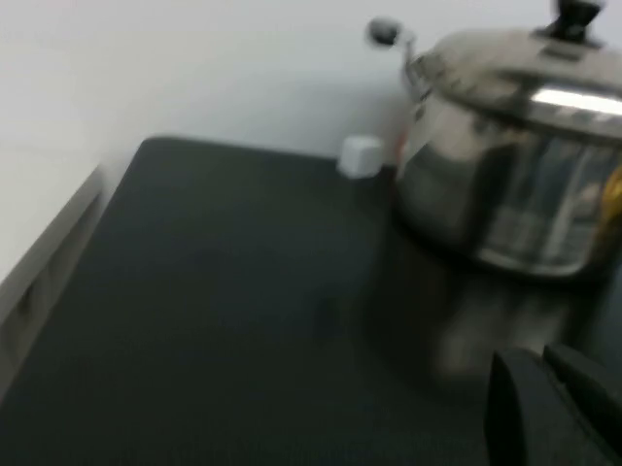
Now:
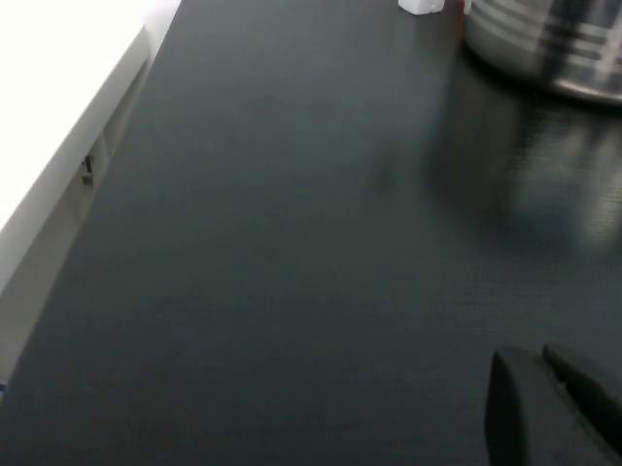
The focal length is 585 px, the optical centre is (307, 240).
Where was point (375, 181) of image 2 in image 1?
[312, 343]
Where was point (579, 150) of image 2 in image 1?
[499, 320]
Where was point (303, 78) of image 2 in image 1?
[250, 232]
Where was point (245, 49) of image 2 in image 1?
[196, 201]
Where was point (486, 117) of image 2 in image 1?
[416, 282]
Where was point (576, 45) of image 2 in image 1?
[495, 222]
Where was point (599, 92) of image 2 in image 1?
[516, 264]
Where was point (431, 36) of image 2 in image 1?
[369, 198]
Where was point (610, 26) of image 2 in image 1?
[524, 209]
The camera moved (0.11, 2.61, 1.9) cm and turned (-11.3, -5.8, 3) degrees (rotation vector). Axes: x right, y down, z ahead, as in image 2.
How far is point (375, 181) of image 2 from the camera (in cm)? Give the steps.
Match in image 1: (312, 343)
Lens distortion: small
Without the rotation = (312, 343) rotated by (11.3, 5.8, -3) degrees = (373, 225)
Parallax in y = 225 − 181 = 44 px
Pixels from centre = 225 − 240 = -15 px
Depth = (focal length × move down − pixels from centre × move ahead) / parallax = (585 × 2.61 − (-15) × 1.9) / 44 = (1526.85 − (-28.5)) / 44 = 1555.35 / 44 = 35.3 cm
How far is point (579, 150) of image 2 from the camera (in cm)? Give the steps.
Match in image 1: (499, 320)
Lens distortion: small
Without the rotation = (499, 320) rotated by (11.3, 5.8, -3) degrees = (567, 193)
Parallax in y = 193 − 150 = 43 px
Pixels from centre = 193 − 240 = -47 px
Depth = (focal length × move down − pixels from centre × move ahead) / parallax = (585 × 2.61 − (-47) × 1.9) / 43 = (1526.85 − (-89.3)) / 43 = 1616.15 / 43 = 37.6 cm
